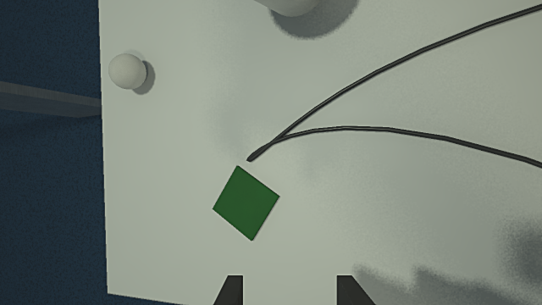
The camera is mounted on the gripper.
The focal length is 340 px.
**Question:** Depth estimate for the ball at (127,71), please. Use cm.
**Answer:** Along the camera's viewing axis, the ball at (127,71) is 36.8 centimetres out.

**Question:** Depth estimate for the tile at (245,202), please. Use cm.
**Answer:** Along the camera's viewing axis, the tile at (245,202) is 34.3 centimetres out.

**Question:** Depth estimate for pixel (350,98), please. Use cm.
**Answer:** Along the camera's viewing axis, pixel (350,98) is 30.6 centimetres out.

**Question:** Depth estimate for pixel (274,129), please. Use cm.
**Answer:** Along the camera's viewing axis, pixel (274,129) is 33.5 centimetres out.

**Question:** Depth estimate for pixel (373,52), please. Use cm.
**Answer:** Along the camera's viewing axis, pixel (373,52) is 29.9 centimetres out.

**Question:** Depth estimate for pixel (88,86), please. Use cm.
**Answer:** Along the camera's viewing axis, pixel (88,86) is 170.3 centimetres out.

